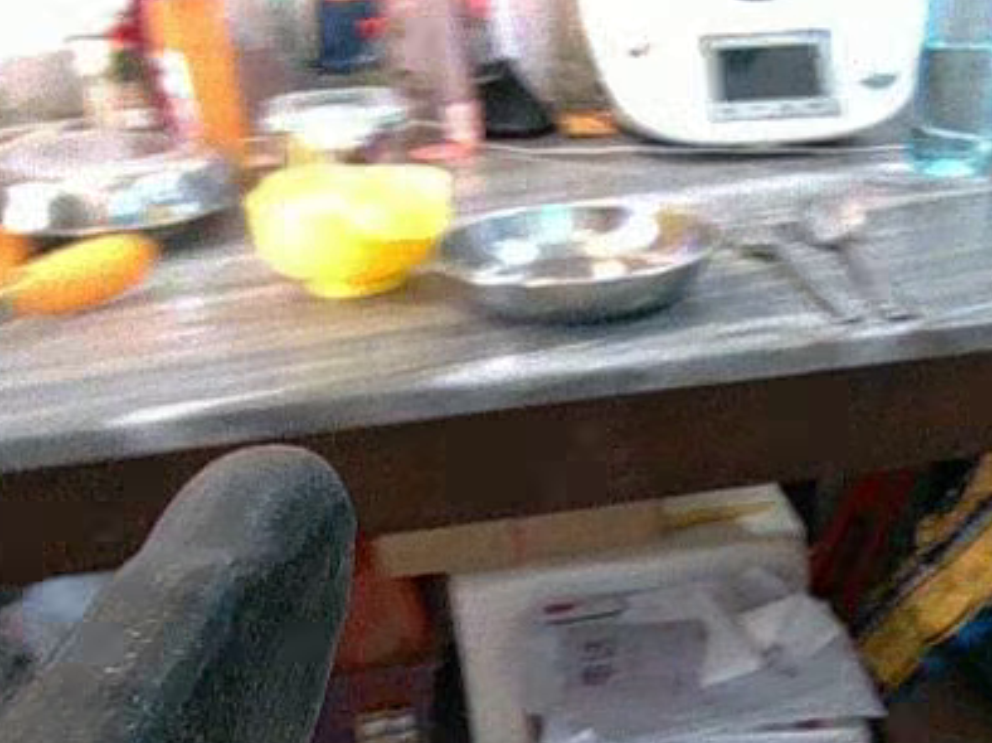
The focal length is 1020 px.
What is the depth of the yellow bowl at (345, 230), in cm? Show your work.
Physical size: about 10.8 cm
Edge pixels: (250, 230), (444, 230)
Size in pixels = 444 - 250 = 194 px
Distance = focal length * physical size / size in pixels = 1020 * 10.8 / 194 = 56.8 cm
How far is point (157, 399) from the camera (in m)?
0.457
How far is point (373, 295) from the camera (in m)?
0.562
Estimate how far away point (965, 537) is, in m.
0.963
